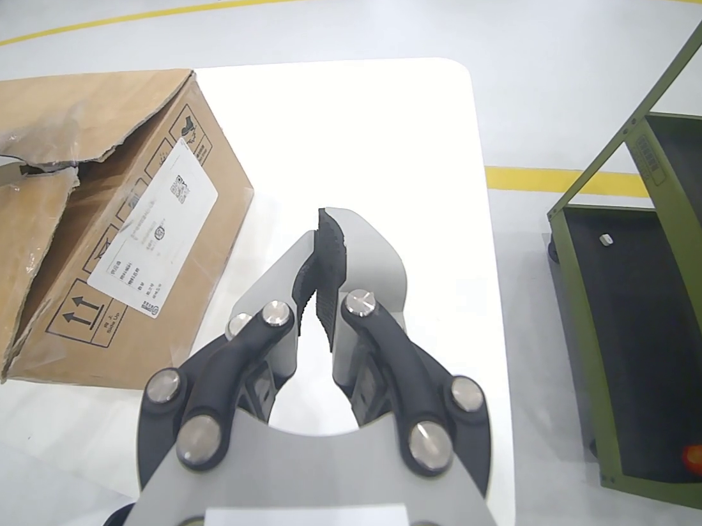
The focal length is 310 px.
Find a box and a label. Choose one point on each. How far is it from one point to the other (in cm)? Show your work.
Box: pixel (30, 290), depth ≈ 16.4 cm
Label: pixel (138, 269), depth ≈ 22.3 cm
Difference across the image ≈ 2.9 cm
Depth difference = 22.3 − 16.4 = 5.9 cm
Total distance = √(difference across the image² + depth difference²) = √(2.9² + 5.9²) = 6.6 cm
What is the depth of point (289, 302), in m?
0.09
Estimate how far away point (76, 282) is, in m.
0.18
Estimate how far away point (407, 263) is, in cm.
31.3
